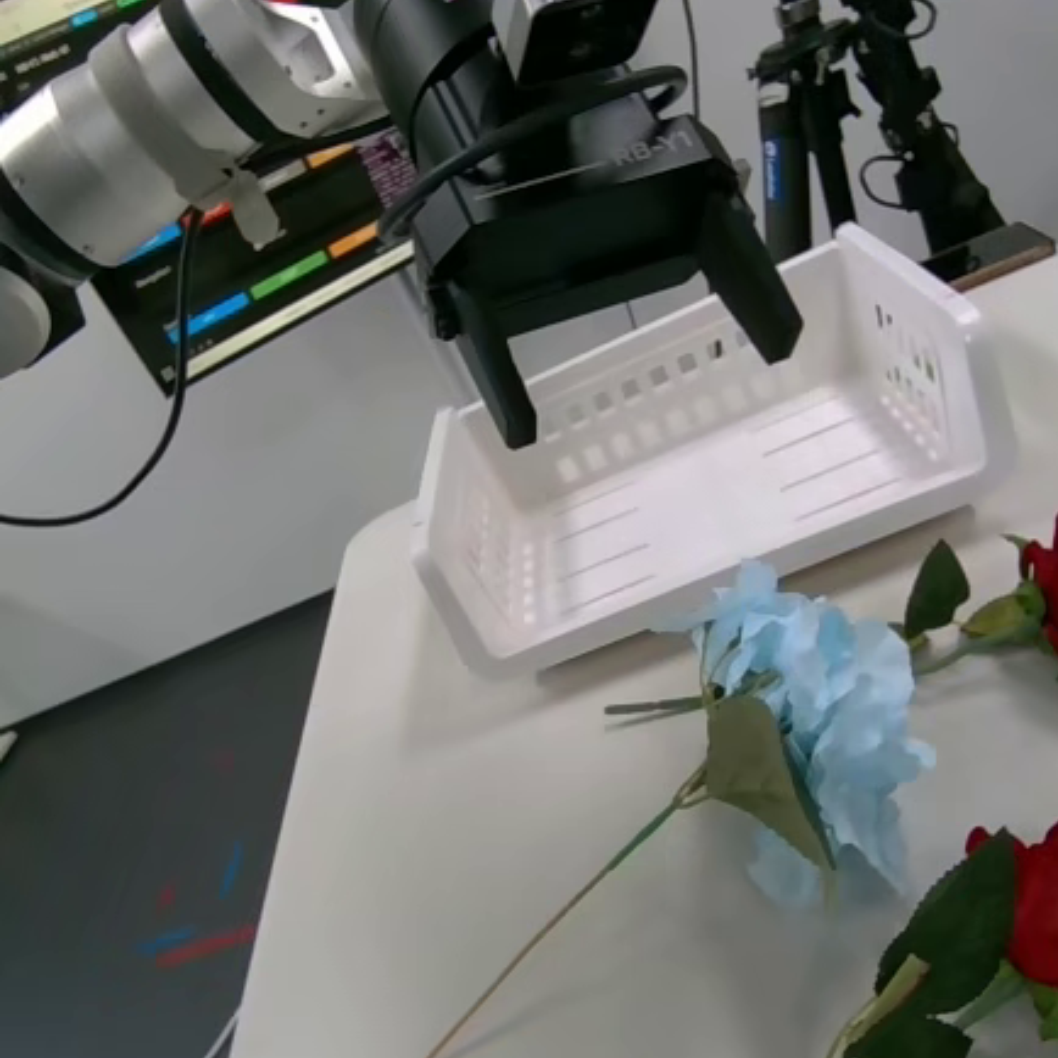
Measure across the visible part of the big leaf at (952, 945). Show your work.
True size: about 5.9 cm
Opposite edges: (914, 998), (1015, 858)
Apparent size = sqrt((1015 - 914)^2 + (998 - 858)^2) = 173 px
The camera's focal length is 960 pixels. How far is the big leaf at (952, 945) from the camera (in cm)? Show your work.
Depth = focal length * true size / apparent size = 960 * 5.9 / 173 = 32.7 cm
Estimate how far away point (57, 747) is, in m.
2.766
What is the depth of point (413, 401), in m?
2.488
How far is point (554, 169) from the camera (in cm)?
31.1
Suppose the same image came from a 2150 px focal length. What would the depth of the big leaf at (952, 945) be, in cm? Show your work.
Depth = focal length * true size / apparent size = 2150 * 5.9 / 173 = 73.3 cm
